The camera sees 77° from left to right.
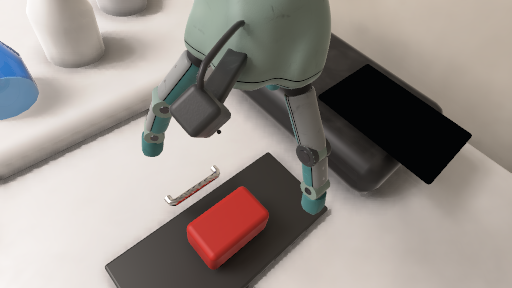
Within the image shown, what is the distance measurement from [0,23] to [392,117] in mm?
755

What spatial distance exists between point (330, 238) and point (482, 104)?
48.2 centimetres

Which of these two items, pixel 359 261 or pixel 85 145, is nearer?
pixel 359 261

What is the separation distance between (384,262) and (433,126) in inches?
9.28

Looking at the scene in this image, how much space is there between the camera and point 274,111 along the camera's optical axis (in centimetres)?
57.5

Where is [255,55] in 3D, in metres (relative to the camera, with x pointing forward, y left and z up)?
(0.171, 0.000, 0.047)

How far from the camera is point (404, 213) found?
53.1 cm

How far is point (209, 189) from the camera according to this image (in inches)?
20.19

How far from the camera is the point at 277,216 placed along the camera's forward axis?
19.15 inches

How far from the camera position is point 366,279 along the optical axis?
0.458 m

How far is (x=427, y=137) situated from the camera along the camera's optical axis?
51.5 centimetres

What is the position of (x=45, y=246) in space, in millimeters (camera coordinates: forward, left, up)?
(432, 282, -138)

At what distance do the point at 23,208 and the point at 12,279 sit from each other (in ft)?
0.324

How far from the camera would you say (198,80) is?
0.130 metres

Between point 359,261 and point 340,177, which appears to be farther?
point 340,177

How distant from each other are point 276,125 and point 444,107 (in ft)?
1.419

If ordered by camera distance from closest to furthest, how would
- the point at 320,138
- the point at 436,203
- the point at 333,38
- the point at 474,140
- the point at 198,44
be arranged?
the point at 198,44 < the point at 320,138 < the point at 436,203 < the point at 333,38 < the point at 474,140

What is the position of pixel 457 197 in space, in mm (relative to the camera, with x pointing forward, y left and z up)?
(563, -352, -94)

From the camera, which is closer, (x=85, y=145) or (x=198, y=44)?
(x=198, y=44)

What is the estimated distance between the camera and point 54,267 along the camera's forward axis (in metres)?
0.418

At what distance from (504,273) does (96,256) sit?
597 millimetres

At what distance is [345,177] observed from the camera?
0.519 metres

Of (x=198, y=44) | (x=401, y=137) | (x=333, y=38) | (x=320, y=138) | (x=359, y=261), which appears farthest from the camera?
(x=333, y=38)
